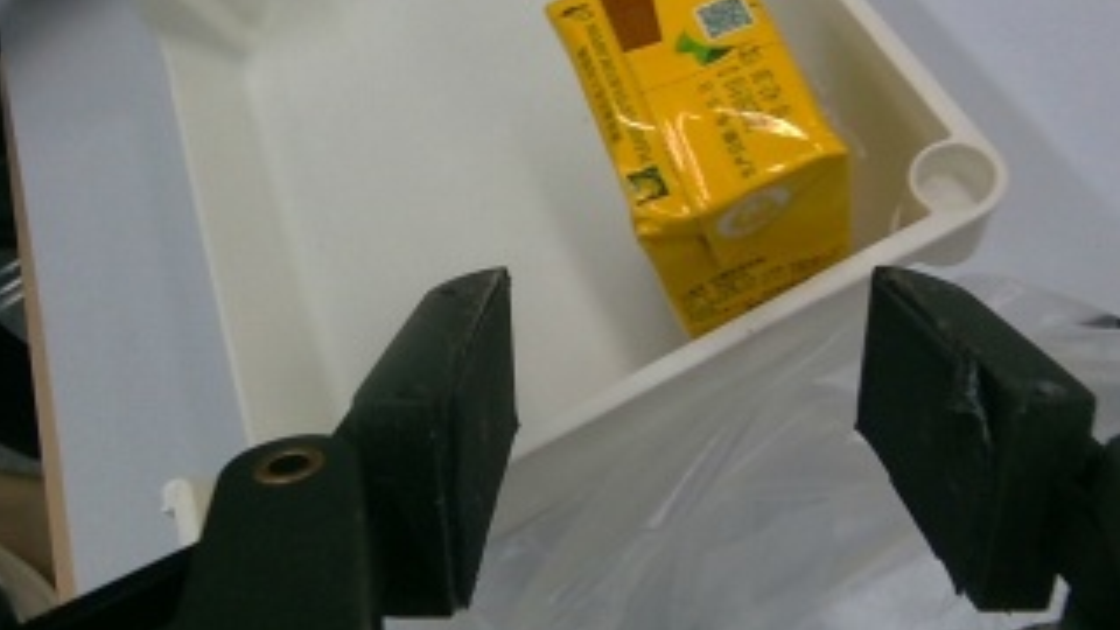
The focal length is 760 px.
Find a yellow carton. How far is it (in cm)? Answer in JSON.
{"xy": [726, 148], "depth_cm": 13.4}
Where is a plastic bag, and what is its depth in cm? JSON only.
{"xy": [722, 589], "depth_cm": 20.6}
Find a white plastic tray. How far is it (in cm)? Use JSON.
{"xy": [397, 155], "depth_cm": 29.4}
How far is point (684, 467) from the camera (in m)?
0.169
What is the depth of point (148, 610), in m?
0.066
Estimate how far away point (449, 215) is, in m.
0.277
